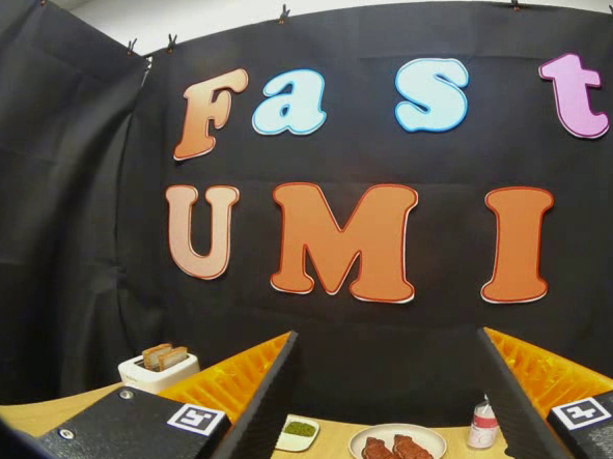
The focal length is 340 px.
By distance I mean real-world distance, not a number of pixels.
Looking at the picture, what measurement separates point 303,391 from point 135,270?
2.181 feet

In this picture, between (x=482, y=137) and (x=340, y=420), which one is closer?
(x=482, y=137)

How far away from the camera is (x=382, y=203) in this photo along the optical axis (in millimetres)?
736

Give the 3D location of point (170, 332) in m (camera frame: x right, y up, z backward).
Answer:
(-0.440, -0.368, -0.964)

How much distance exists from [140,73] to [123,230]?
0.692 m

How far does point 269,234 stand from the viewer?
84.1 centimetres

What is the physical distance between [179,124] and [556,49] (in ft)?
3.789

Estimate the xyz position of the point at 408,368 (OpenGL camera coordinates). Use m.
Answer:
(0.209, -0.368, -0.689)

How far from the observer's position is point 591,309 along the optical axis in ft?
1.757

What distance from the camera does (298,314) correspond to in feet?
2.617

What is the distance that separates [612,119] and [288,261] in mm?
907

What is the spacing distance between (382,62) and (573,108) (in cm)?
51.5

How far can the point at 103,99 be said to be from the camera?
0.961 meters

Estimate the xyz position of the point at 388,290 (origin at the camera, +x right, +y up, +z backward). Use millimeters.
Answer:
(173, -156, -718)

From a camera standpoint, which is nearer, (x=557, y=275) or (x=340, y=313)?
(x=557, y=275)

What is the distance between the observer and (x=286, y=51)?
34.90 inches

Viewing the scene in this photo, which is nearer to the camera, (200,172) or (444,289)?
(444,289)

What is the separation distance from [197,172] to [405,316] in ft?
2.339

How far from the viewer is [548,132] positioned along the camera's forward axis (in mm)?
601

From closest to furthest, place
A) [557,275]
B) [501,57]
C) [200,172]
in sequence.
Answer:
1. [557,275]
2. [501,57]
3. [200,172]

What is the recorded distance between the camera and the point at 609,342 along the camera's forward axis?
504mm

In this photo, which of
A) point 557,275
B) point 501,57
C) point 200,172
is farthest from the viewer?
point 200,172

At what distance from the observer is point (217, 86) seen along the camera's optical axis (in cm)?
96.3
